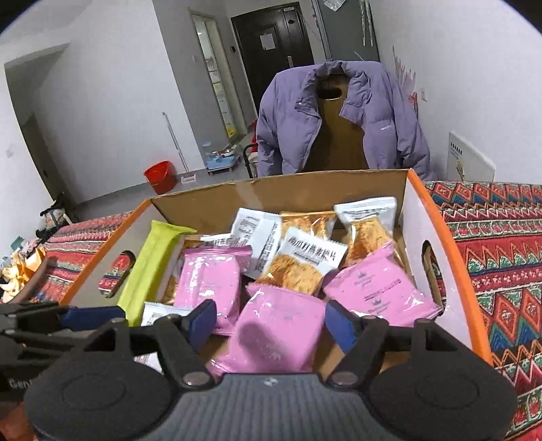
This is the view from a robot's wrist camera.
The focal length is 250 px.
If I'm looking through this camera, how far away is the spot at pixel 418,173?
Approximately 822 millimetres.
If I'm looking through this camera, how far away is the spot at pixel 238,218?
Approximately 283 millimetres.
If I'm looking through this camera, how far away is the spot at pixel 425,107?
Approximately 1140 millimetres.
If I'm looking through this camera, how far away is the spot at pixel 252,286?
Approximately 209 millimetres.
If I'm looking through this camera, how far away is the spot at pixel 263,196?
Approximately 279 millimetres.
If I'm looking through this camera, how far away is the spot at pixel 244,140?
Approximately 3454 millimetres.
